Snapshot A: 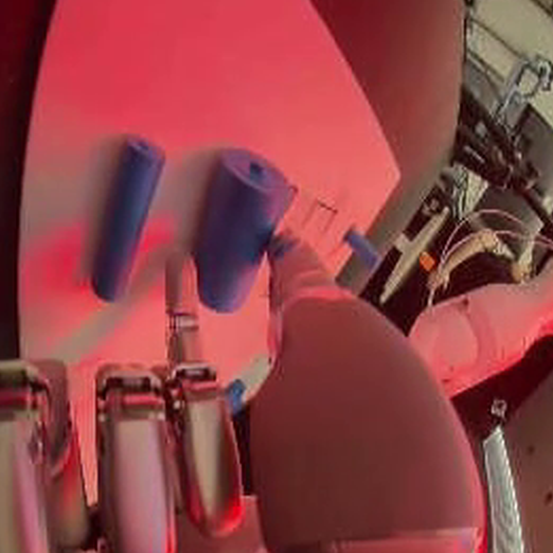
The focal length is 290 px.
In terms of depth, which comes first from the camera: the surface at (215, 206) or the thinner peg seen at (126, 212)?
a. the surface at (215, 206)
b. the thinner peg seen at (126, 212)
b. the thinner peg seen at (126, 212)
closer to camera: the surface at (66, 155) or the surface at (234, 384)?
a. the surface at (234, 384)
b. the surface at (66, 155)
b. the surface at (66, 155)
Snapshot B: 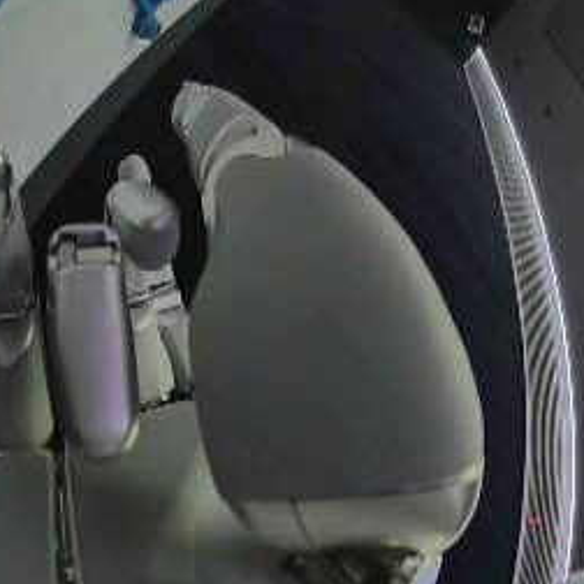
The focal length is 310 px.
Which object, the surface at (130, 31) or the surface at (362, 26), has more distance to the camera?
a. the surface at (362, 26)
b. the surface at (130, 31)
a. the surface at (362, 26)
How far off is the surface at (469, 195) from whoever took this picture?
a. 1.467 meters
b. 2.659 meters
a. 1.467 meters
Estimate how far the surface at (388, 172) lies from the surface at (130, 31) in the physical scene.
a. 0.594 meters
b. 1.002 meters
b. 1.002 meters
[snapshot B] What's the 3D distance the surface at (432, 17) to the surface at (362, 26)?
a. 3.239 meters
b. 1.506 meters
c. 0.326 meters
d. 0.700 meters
b. 1.506 meters
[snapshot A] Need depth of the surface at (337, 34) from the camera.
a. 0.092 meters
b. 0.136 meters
b. 0.136 meters
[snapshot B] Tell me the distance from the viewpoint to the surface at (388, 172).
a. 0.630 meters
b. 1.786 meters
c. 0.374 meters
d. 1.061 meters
d. 1.061 meters
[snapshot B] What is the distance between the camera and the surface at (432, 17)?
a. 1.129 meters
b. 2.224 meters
b. 2.224 meters
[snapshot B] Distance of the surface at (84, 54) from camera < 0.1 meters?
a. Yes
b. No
b. No
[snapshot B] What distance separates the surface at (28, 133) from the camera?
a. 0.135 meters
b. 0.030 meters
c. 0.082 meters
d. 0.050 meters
a. 0.135 meters
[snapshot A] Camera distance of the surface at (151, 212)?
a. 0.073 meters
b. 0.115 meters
b. 0.115 meters
